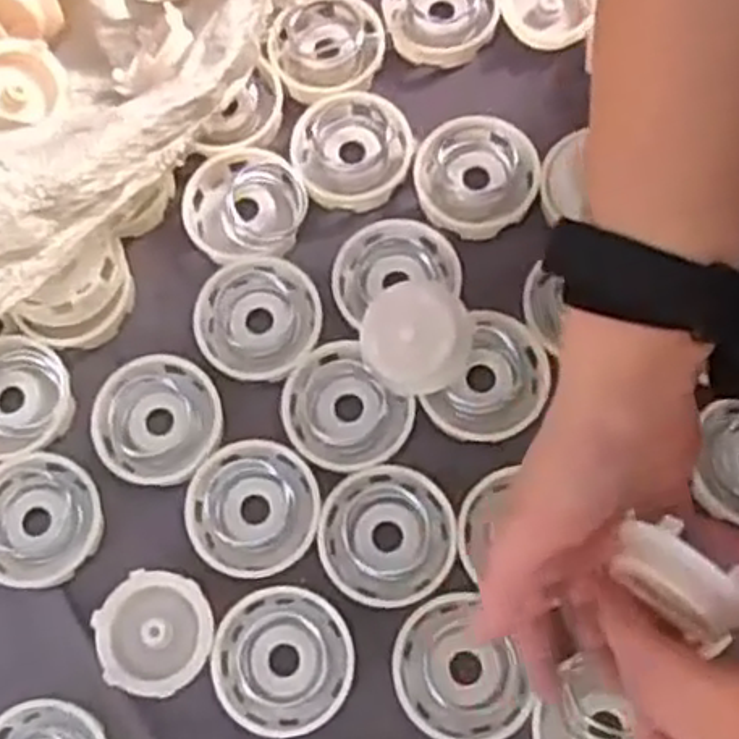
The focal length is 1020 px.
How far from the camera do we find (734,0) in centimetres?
32.6

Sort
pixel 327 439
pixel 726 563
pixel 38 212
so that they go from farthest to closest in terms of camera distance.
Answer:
pixel 327 439 → pixel 38 212 → pixel 726 563

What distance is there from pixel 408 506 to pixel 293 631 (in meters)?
0.08

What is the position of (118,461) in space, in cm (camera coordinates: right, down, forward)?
(-12.0, 4.4, 48.8)

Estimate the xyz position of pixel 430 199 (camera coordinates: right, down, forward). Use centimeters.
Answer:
(3.1, -8.6, 51.5)

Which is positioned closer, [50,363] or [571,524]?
[571,524]

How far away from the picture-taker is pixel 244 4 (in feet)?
1.61

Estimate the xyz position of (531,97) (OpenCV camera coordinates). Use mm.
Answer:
(86, -145, 544)

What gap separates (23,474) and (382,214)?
222mm

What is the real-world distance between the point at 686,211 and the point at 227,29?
0.823 ft

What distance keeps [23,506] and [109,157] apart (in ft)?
0.56

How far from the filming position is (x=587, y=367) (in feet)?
1.17

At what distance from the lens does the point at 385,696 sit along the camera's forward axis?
45.9 centimetres

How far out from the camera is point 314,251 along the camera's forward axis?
1.724ft

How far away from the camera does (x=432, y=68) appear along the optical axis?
0.55 meters

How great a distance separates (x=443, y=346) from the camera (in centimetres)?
46.0

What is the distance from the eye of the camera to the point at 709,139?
340mm

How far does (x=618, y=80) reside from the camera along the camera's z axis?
339mm

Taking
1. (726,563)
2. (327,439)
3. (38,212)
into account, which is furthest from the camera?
(327,439)

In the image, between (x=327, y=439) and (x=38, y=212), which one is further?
(x=327, y=439)

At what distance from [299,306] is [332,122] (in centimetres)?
10.1

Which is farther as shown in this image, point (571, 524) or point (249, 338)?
point (249, 338)

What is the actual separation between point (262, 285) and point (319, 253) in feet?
0.12
